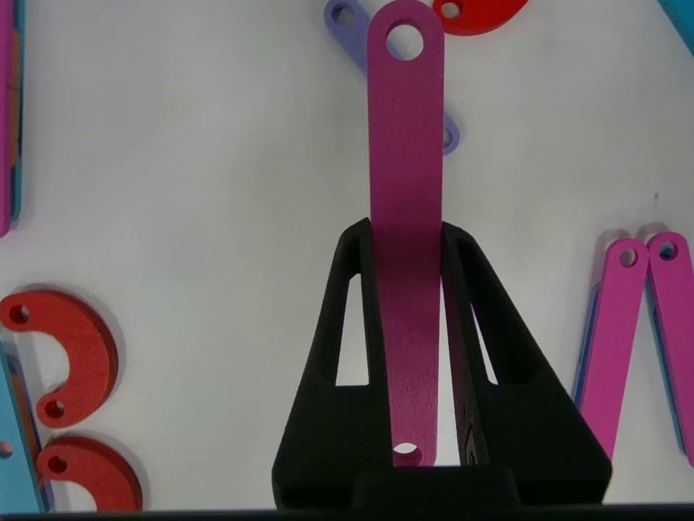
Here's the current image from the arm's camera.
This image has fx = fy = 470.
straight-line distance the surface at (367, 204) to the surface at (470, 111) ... 7 centimeters
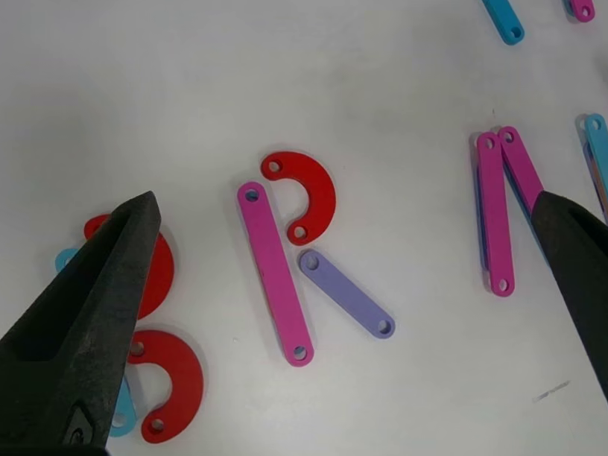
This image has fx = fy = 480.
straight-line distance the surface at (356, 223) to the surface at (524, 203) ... 14 centimeters
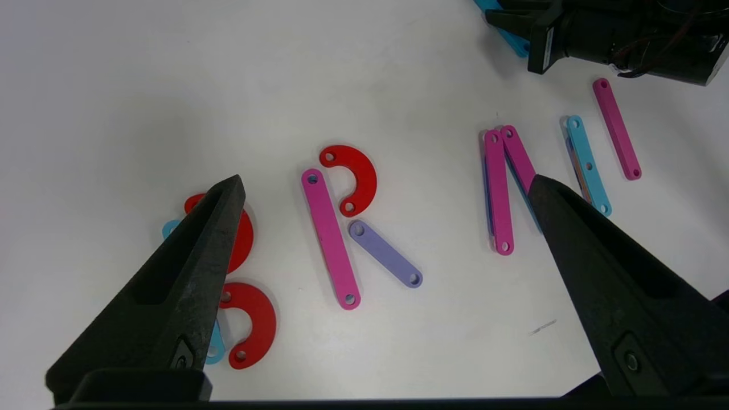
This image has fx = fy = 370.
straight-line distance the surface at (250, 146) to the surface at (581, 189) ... 36 centimeters
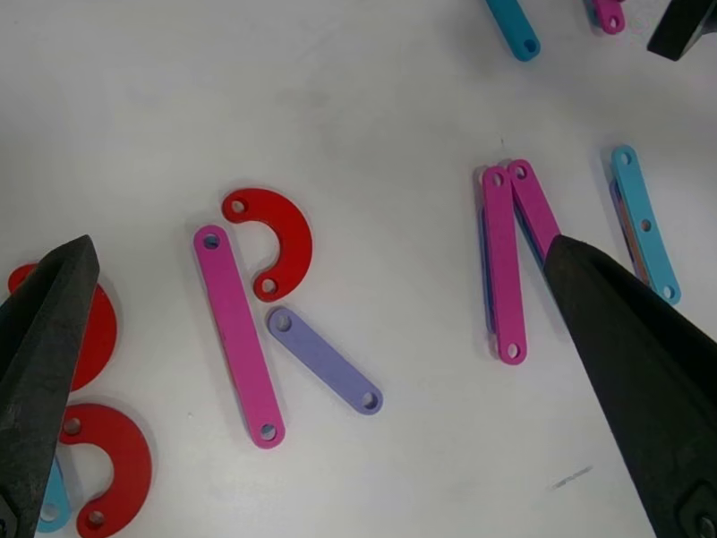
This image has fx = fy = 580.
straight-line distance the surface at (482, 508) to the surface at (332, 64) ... 30 centimeters
